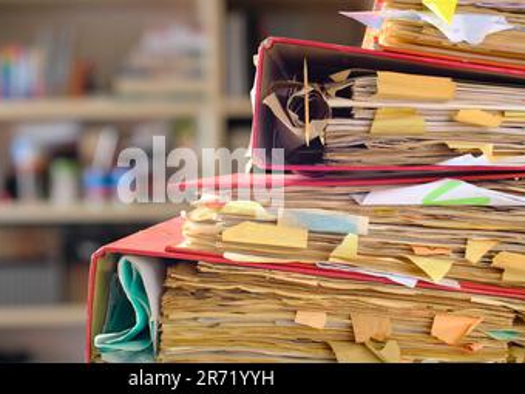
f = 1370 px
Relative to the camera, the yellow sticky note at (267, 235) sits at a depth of 98.9cm.
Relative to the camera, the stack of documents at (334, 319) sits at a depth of 99.6cm.
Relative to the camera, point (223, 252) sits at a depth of 99.1cm.
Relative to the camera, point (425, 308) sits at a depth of 99.4cm.
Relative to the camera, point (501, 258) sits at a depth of 98.6cm.
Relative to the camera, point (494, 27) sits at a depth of 98.3cm.
